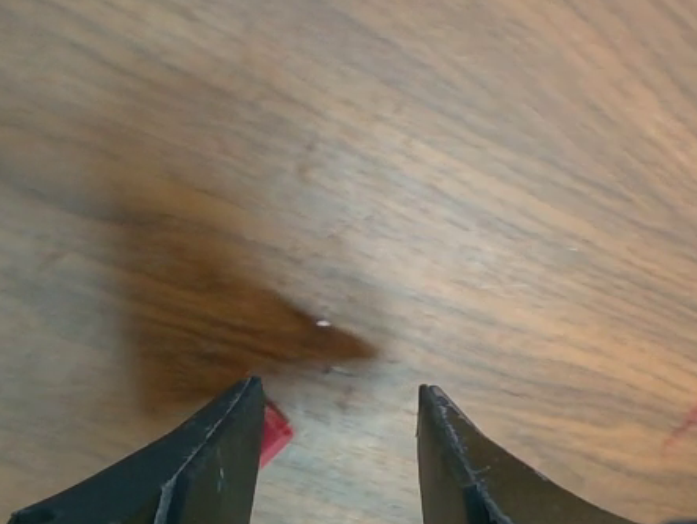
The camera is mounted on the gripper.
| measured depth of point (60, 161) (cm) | 13.4 |
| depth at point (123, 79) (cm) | 13.4 |
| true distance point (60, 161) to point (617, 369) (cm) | 16.3 |
